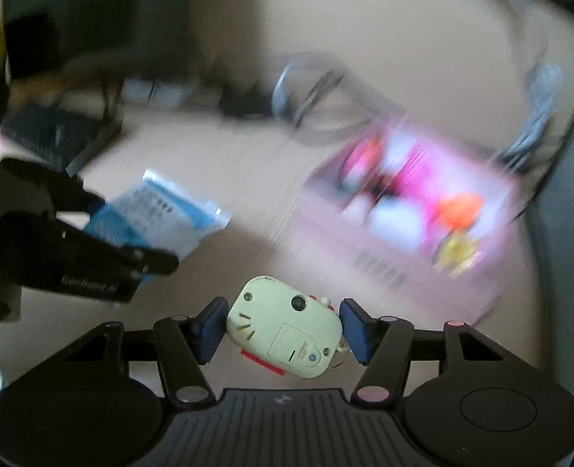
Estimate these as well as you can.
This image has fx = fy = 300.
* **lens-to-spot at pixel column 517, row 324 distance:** 25.6 cm
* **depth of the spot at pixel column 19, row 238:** 10.6 cm
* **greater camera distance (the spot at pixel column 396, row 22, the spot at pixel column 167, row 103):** the spot at pixel column 167, row 103
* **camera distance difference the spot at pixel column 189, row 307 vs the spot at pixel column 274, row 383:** 4.2 cm
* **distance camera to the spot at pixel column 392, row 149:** 39.2 cm
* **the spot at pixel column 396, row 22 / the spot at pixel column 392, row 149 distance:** 19.4 cm
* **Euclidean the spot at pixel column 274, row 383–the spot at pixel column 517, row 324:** 26.4 cm
